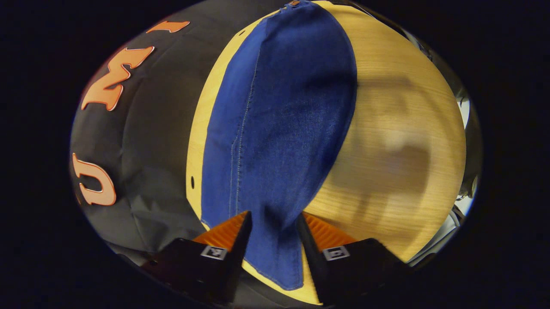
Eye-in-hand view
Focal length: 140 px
So which is further, pixel (x=203, y=237) or pixel (x=325, y=215)? Pixel (x=325, y=215)
Give me the depth of pixel (x=184, y=74). Measure in centimeters. 45.0 centimetres
What's the camera depth reading for pixel (x=341, y=128), in centimeters? 11.5 centimetres
Which is the more faraway one, pixel (x=374, y=114) or pixel (x=335, y=221)? Pixel (x=335, y=221)
